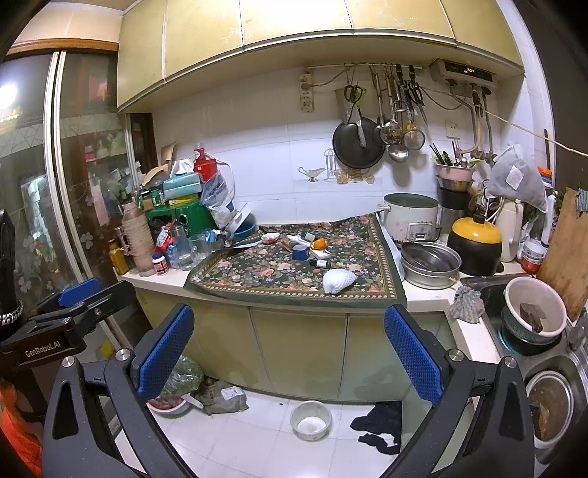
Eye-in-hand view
- Suppose the right side of the image were blacked out. Would the yellow lid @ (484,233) be hidden?
- Yes.
- Within the frame, could more equal-width items be lined up side by side to the left of the yellow lid than to its right?
- Yes.
